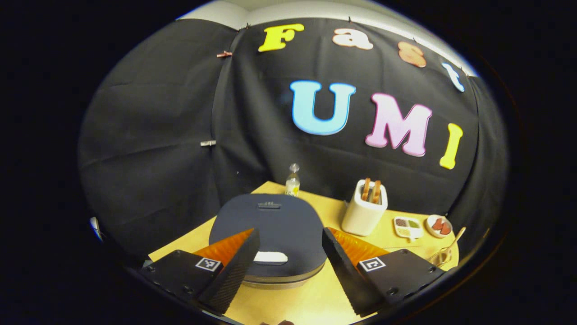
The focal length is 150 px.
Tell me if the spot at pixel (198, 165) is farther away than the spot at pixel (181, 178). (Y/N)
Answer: Y.
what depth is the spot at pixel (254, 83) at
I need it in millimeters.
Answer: 699 millimetres.
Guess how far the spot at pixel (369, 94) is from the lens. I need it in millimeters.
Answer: About 531 millimetres.
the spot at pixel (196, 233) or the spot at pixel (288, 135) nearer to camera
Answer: That's the spot at pixel (196, 233).
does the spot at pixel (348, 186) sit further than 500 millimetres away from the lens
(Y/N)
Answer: Y.
